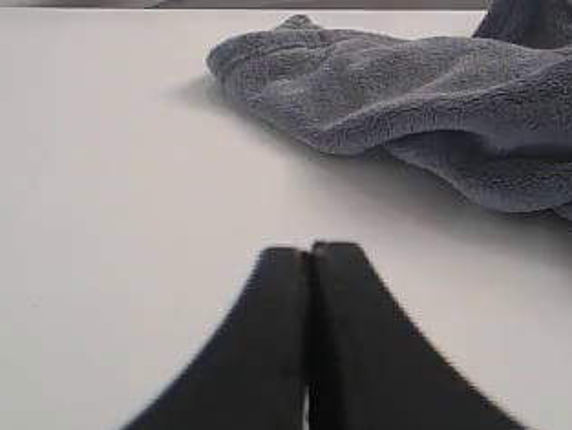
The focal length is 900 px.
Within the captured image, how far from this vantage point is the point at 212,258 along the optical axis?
17.59 inches

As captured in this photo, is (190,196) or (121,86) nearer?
(190,196)

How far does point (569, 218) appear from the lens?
0.440 metres

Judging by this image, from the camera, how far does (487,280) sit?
41.3cm

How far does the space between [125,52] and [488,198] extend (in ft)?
1.049

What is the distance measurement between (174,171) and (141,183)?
0.020m

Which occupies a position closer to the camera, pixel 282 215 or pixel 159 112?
pixel 282 215

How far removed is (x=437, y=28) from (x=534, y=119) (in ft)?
0.877

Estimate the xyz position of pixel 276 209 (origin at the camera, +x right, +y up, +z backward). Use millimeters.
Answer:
(-5, 3, -473)

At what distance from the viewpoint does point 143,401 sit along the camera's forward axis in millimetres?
378

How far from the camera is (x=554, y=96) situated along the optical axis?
0.408m

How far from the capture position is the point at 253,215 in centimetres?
47.2

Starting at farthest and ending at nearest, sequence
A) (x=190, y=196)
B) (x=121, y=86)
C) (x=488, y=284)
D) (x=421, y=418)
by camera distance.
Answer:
1. (x=121, y=86)
2. (x=190, y=196)
3. (x=488, y=284)
4. (x=421, y=418)

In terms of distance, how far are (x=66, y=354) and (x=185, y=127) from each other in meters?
0.188

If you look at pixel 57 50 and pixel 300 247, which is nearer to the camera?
pixel 300 247

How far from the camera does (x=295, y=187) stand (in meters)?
0.488

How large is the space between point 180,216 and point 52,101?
0.565 ft

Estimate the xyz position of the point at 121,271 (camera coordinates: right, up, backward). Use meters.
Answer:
(-0.080, -0.027, -0.445)

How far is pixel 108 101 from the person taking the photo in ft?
1.930

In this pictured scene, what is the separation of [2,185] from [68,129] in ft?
0.209

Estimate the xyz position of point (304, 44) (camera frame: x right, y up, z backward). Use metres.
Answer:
(0.012, 0.109, -0.570)

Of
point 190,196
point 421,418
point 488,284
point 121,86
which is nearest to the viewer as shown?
point 421,418

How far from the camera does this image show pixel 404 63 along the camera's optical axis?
0.513m
